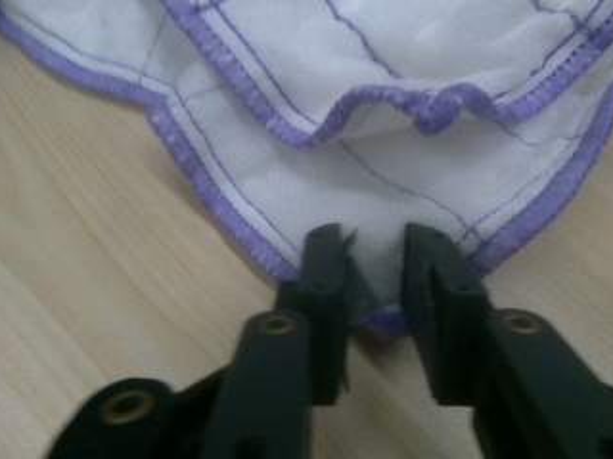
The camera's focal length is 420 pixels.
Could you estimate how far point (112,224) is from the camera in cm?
Its depth is about 12.8 cm.

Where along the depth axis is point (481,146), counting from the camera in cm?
10.8 cm.

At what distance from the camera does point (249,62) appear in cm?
That's 11.6 cm.

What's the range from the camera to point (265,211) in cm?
Somewhere near 11.0 cm.

